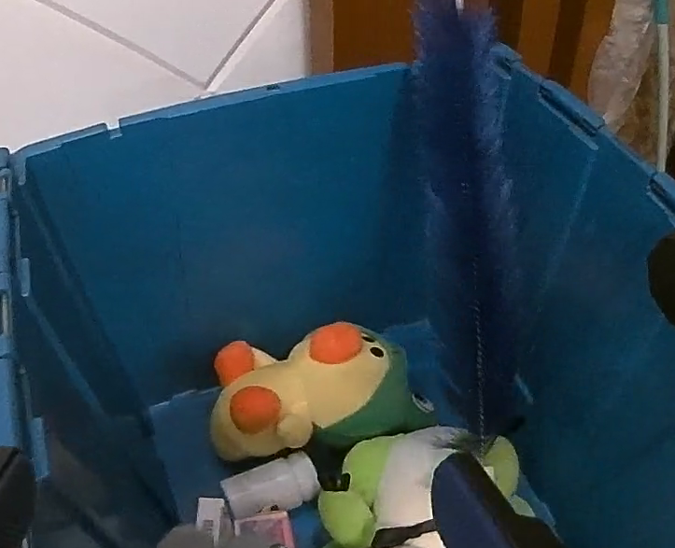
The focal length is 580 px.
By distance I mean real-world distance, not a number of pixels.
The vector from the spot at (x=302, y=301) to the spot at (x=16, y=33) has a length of 17.2 in.
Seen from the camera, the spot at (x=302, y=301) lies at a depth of 21.2 in.
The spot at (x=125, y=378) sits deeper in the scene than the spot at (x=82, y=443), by 8.9 in.
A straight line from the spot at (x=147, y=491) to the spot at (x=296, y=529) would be 5.3 in long.
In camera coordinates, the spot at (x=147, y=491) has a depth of 14.7 in.
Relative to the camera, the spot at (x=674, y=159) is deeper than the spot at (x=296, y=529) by 28.8 in.
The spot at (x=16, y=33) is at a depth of 20.9 in.
